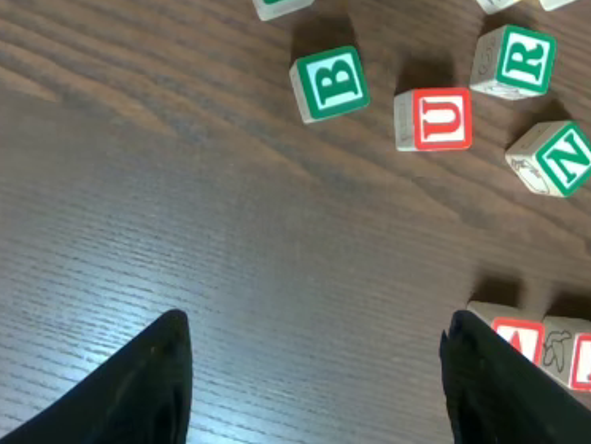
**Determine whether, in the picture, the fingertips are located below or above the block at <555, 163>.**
Below

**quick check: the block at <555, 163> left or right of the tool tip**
Right

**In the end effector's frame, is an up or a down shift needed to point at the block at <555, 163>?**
Down

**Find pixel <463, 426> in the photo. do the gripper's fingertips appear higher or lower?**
Higher

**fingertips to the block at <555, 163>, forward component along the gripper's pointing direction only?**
166 millimetres

